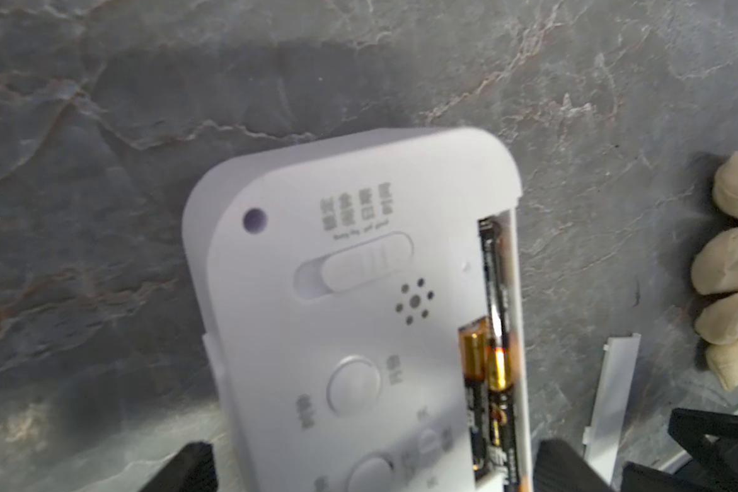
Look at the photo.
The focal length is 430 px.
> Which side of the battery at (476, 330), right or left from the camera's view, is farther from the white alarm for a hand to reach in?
right
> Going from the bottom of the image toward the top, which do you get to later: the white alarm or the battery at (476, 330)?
the white alarm
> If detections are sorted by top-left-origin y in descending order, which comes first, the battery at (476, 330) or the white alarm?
the battery
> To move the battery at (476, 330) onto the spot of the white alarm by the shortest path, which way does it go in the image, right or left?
left
